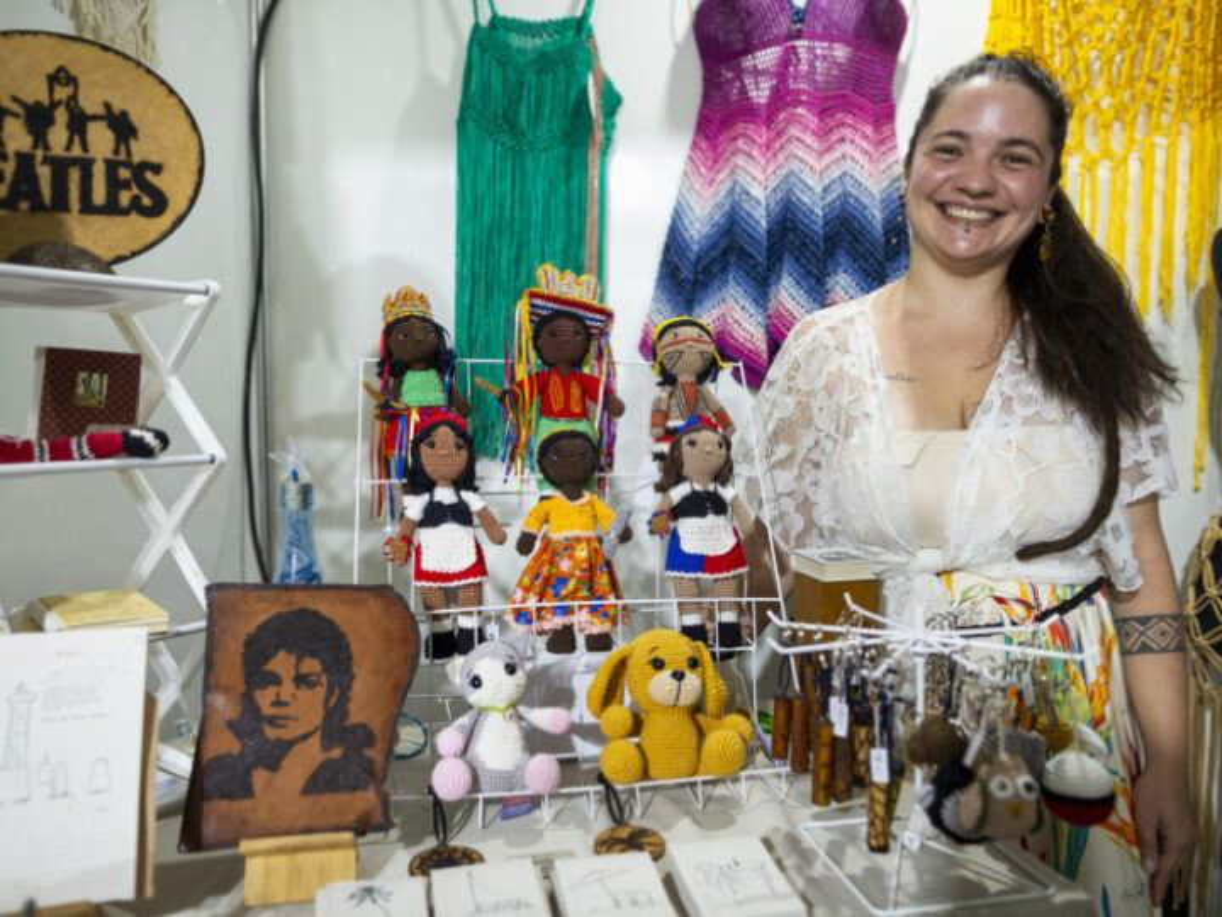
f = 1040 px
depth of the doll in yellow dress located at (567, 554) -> About 96.1 centimeters.
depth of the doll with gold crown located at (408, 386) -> About 100.3 centimeters.
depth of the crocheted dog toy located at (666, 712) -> About 83.3 centimeters.
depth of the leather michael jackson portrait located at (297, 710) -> About 75.6 centimeters.
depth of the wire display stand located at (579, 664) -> About 92.8 centimeters.
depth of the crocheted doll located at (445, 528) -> About 95.6 centimeters.
